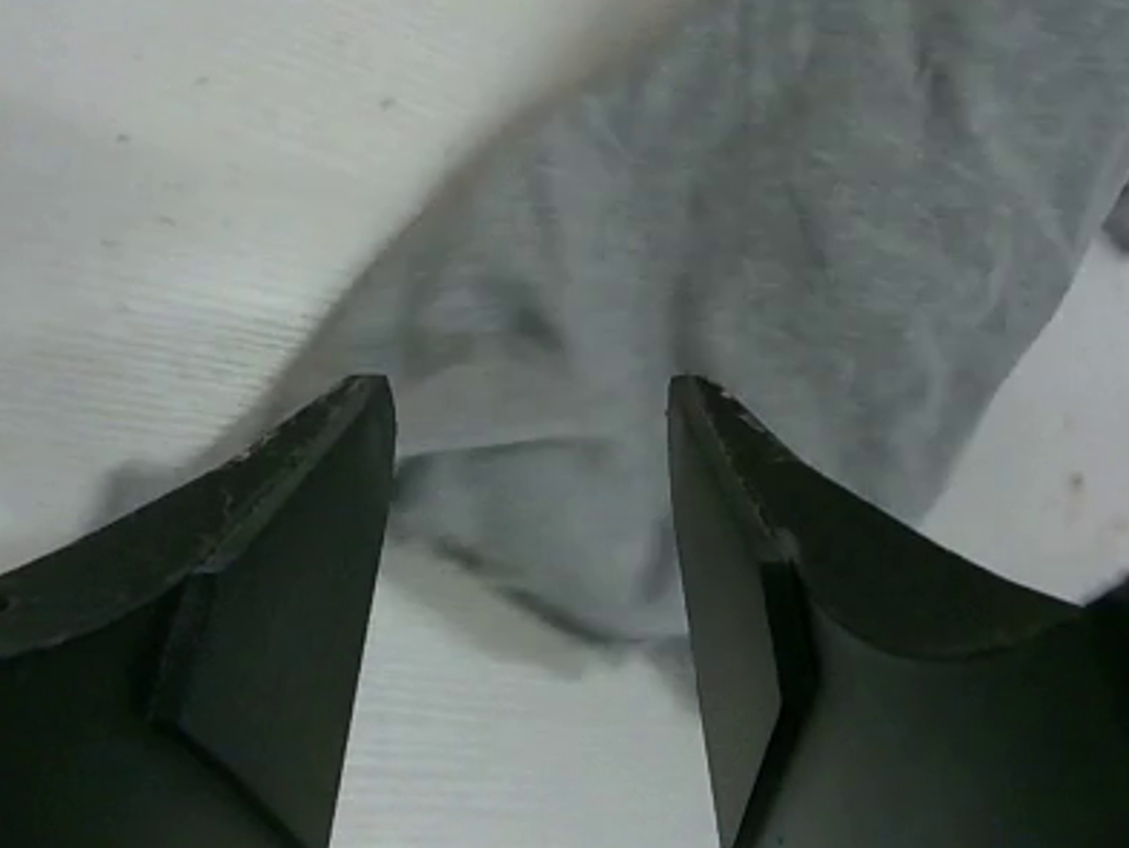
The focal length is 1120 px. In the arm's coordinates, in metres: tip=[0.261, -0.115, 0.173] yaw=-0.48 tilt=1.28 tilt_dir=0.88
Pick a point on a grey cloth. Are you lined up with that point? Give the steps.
Grey cloth: at (826, 204)
Spot straight below the gripper: (185, 523)
Offset right in the picture ≈ 0.162 m
Offset up in the picture ≈ 0.097 m
Picture right, in the arm's axes = (cos(yaw), sin(yaw)) = (cos(-0.48), sin(-0.48)) = (0.887, -0.462)
Picture up, in the arm's axes = (-sin(yaw), cos(yaw)) = (0.462, 0.887)
Move = offset right * picture right + offset up * picture up = 0.162 * (0.887, -0.462) + 0.097 * (0.462, 0.887) = (0.189, 0.011) m
New position = tip + move = (0.261, -0.115) + (0.189, 0.011) = (0.450, -0.104) m
Length of the move = sqrt(0.189^2 + 0.011^2) = 0.189 m
Lined up (within 0.02 m)? 0.189 >= 0.02, so no
